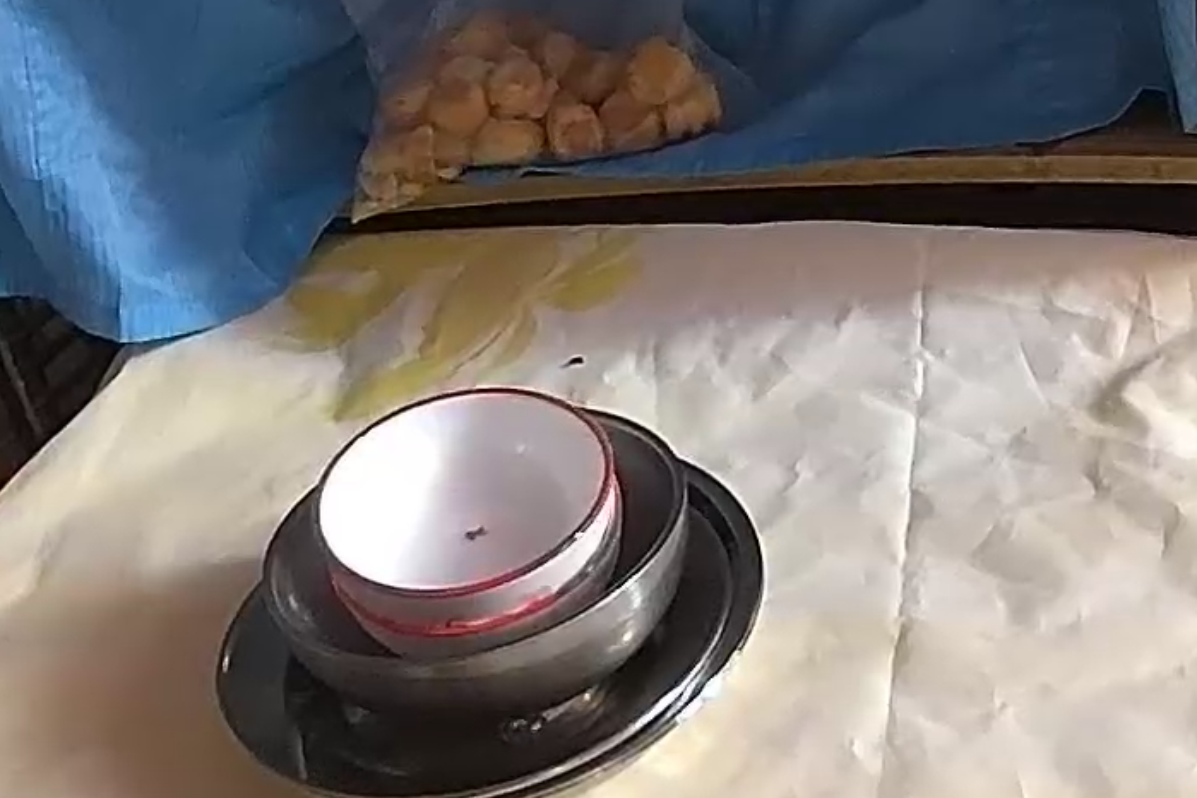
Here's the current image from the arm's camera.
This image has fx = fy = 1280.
1. For grasp planning: is the width of the white red-rimmed bowl at (470, 509) more than 2.4 in? Format: JSON
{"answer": true}
2. On screen, must the white red-rimmed bowl at (470, 509) move down or up to reach the steel bowl at (555, 665)? Format: JSON
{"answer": "down"}
